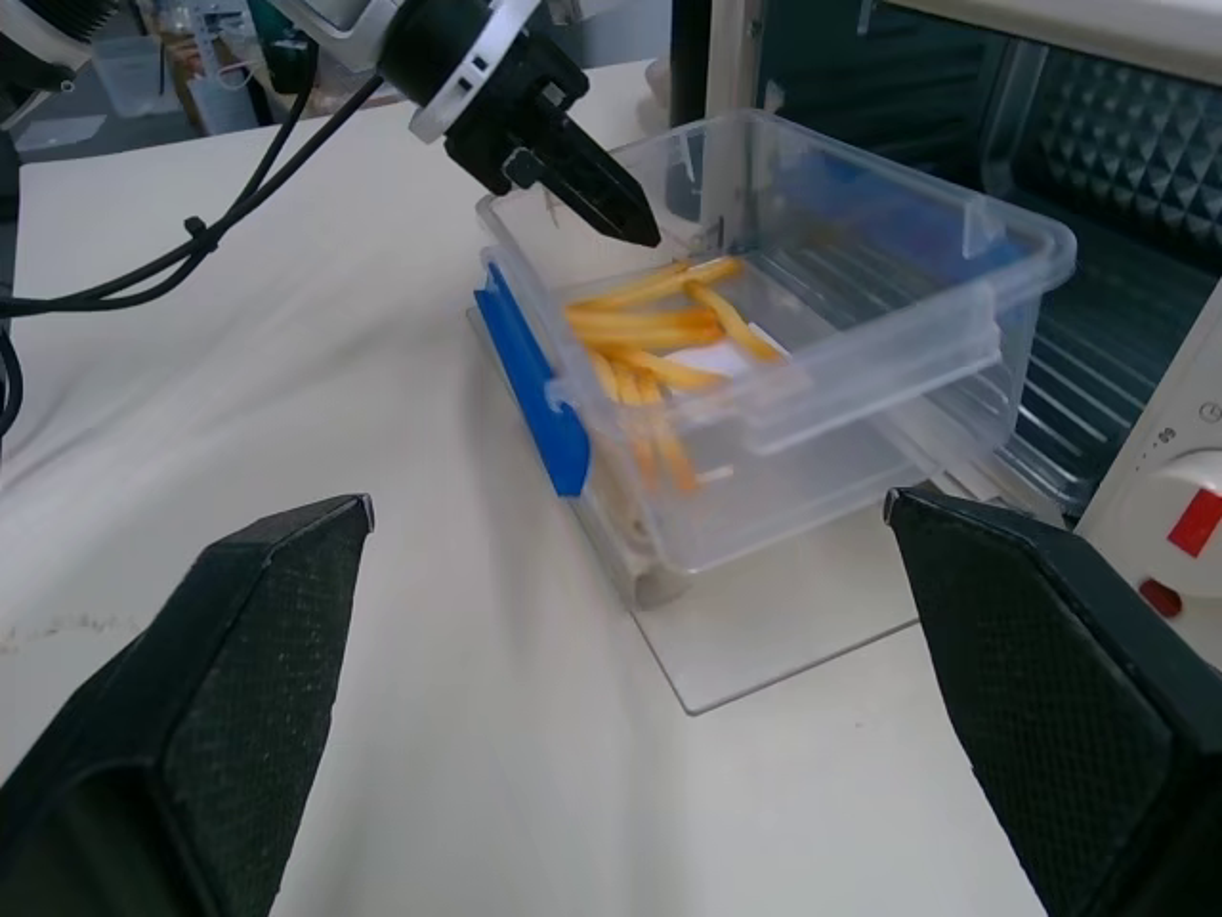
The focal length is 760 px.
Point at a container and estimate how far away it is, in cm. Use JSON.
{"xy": [833, 421], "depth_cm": 21.7}
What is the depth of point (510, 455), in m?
0.340
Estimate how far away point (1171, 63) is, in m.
0.204
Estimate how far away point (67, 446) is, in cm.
36.0
